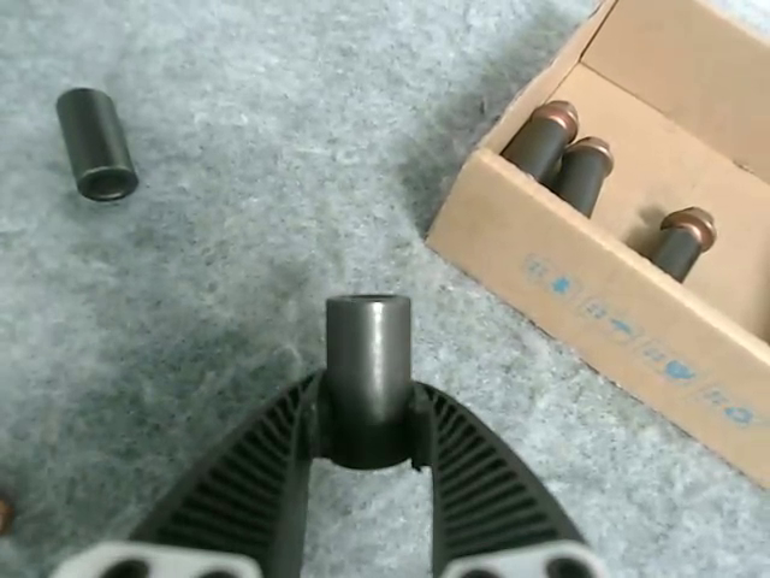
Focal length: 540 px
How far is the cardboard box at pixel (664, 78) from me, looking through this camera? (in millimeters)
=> 253 mm
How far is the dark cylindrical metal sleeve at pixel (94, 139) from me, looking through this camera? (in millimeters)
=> 171 mm
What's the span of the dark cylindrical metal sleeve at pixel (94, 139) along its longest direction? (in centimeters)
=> 3.8 cm
